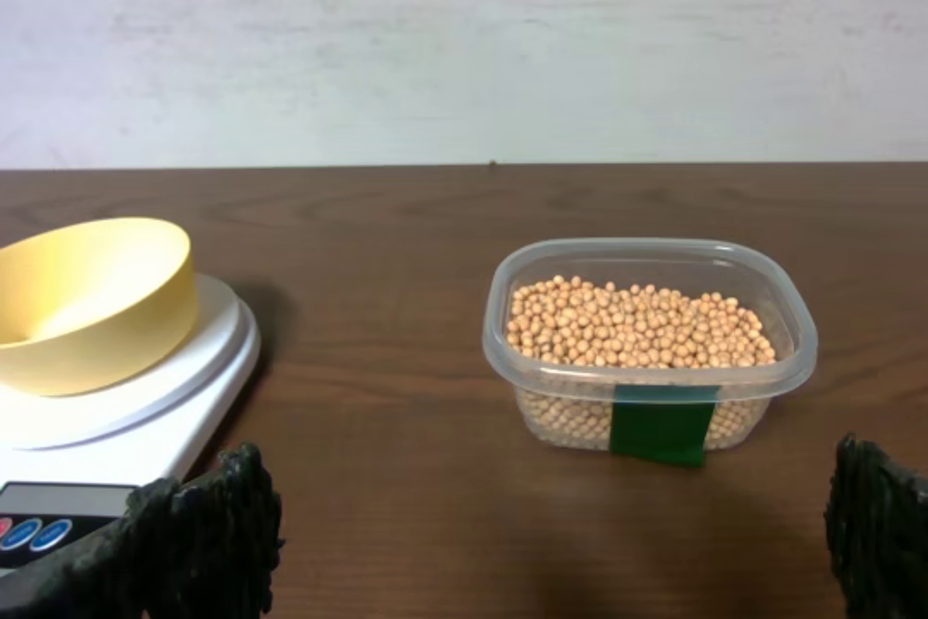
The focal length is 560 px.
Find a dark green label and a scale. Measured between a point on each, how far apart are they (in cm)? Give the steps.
Dark green label: pixel (660, 427), depth ≈ 27.3 cm
Scale: pixel (91, 444), depth ≈ 28.0 cm
Gap in the image plane ≈ 28.7 cm
Depth gap = 28.0 - 27.3 = 0.7 cm
Distance = sqrt(gap in the image plane^2 + depth gap^2) = sqrt(28.7^2 + 0.7^2) = 28.7 cm
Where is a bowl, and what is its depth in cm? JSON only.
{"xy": [95, 277], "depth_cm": 33.1}
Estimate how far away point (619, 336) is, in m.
0.293
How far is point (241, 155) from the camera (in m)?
0.602
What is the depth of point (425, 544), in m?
0.261
